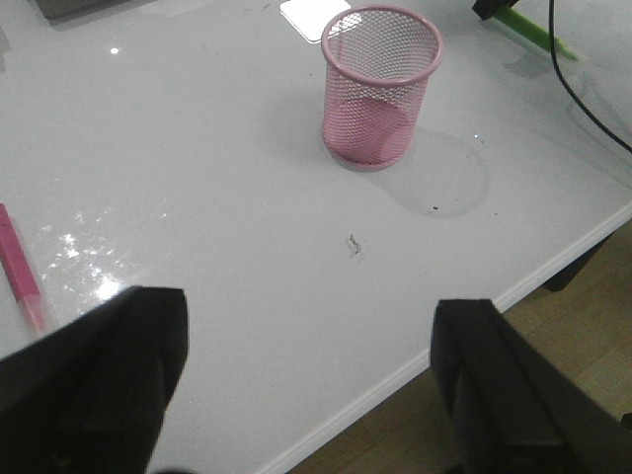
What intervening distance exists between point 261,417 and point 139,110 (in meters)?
0.30

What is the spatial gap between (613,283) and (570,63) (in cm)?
88.3

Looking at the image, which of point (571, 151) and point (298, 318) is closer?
point (298, 318)

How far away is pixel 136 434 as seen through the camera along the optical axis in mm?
78

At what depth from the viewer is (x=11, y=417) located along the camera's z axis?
66mm

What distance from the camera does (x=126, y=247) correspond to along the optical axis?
1.228 ft

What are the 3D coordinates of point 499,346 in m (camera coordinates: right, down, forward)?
(0.034, 0.024, 0.090)

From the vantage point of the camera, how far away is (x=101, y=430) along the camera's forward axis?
70 millimetres

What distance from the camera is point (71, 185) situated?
40.5 cm

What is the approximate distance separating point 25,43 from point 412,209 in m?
0.43

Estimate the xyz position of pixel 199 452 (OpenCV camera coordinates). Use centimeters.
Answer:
(-7.1, 14.5, 29.8)

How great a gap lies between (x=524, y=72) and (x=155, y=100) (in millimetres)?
360

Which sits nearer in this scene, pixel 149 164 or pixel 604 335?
pixel 149 164

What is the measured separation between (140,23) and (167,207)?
24.3cm

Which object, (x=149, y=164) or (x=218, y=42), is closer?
(x=149, y=164)

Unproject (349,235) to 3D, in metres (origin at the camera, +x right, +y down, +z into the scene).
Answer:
(0.025, 0.016, 0.381)

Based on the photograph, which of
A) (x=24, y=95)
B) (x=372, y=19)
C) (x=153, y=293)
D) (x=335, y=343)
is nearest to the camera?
(x=153, y=293)

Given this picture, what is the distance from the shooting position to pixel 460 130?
44.1cm

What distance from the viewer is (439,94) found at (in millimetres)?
466

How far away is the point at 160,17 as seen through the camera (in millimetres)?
525

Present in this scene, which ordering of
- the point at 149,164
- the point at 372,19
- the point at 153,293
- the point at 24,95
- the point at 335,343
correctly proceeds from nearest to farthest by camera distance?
1. the point at 153,293
2. the point at 335,343
3. the point at 372,19
4. the point at 149,164
5. the point at 24,95

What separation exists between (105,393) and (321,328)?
0.27 metres

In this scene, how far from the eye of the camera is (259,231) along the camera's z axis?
1.256ft
